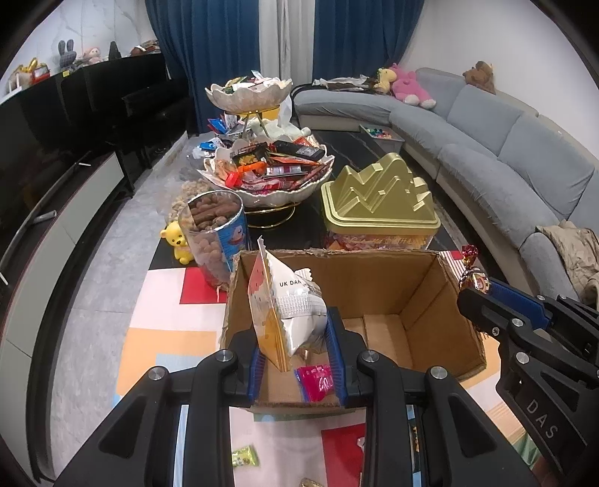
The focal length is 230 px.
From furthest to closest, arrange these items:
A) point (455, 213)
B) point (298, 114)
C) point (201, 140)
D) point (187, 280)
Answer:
point (201, 140) → point (298, 114) → point (455, 213) → point (187, 280)

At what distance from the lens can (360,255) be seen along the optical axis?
9.22 inches

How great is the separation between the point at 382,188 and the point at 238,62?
2350mm

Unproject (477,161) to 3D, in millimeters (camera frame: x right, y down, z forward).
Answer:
(881, -456, 799)

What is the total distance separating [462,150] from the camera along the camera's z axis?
87.7cm

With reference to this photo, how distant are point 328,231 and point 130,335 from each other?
393 millimetres

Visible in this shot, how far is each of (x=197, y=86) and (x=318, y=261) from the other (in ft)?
8.335

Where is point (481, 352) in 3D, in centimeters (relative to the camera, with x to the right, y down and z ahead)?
(17.4, 9.2, 15.0)

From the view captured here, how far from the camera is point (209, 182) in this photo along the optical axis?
1.252 ft

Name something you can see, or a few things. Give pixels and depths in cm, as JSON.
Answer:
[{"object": "bright patchwork rug", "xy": [169, 300], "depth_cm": 36.1}, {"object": "gold tin", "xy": [380, 200], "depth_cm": 32.8}]

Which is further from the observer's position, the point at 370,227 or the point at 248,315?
the point at 370,227

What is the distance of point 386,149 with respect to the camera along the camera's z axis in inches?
57.87

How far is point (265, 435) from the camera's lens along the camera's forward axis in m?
0.228

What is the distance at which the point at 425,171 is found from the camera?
1339 mm

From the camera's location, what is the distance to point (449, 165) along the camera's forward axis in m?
0.942

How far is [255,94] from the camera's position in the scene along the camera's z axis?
36.2cm

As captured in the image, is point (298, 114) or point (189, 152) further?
point (298, 114)

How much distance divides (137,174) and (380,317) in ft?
6.689
